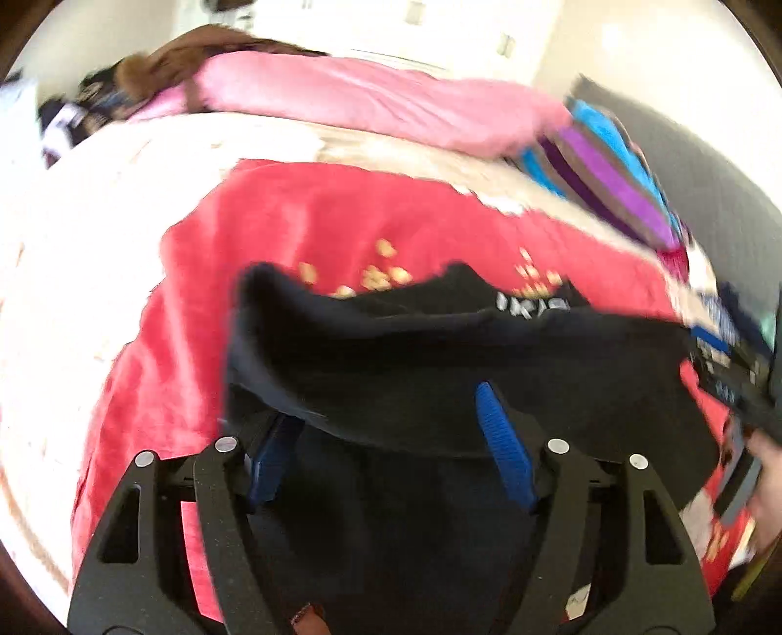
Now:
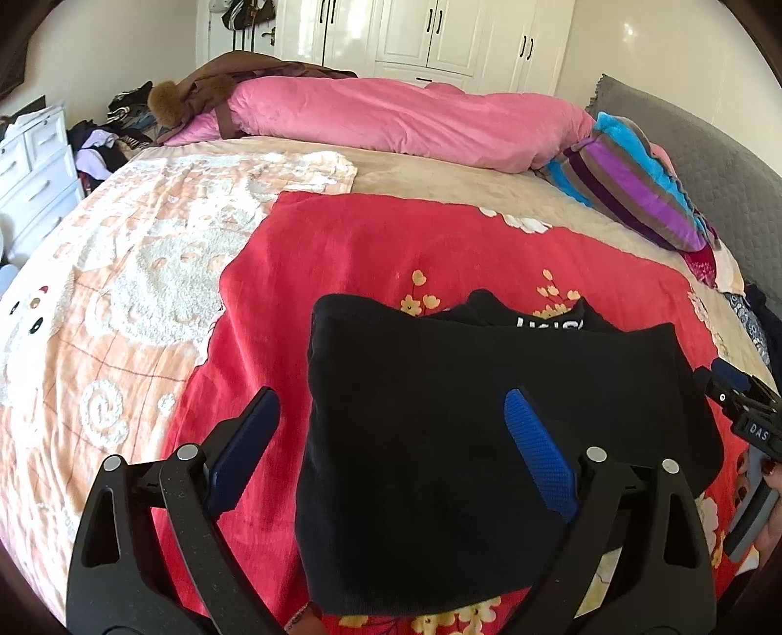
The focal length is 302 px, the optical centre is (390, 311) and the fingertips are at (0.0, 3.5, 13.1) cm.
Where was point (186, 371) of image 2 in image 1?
[115, 349]
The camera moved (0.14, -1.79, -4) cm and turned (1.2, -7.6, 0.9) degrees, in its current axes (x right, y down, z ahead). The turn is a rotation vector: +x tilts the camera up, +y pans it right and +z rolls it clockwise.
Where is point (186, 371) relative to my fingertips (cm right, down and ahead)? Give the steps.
In image 1: (115, 349)
Lens distortion: too large to triangulate
Depth ≈ 20.3 cm
Right of the camera ≈ -16.7 cm
Down from the camera ≈ 5.0 cm
Offset = (right, down, depth) - fingertips = (-16.7, 5.0, 20.3) - (0.0, 3.5, 13.1) = (-16.7, 1.5, 7.2) cm
If I closed now, would that point be between the fingertips? no
